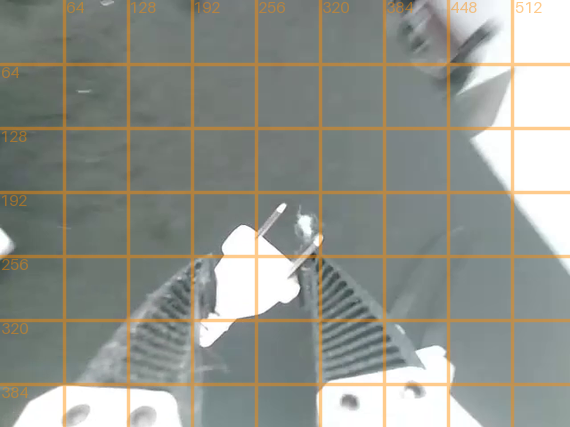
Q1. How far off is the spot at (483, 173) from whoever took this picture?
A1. 43.5cm

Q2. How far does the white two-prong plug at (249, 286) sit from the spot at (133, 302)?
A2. 14.3cm

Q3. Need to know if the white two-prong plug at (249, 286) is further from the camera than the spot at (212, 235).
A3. Nope

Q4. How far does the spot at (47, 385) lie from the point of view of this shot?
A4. 20.6cm

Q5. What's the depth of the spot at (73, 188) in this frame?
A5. 23.0cm

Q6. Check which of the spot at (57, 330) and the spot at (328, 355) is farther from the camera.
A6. The spot at (57, 330)

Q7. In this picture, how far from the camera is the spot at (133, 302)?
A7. 23.5cm

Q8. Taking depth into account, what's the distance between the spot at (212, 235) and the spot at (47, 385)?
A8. 12.0cm

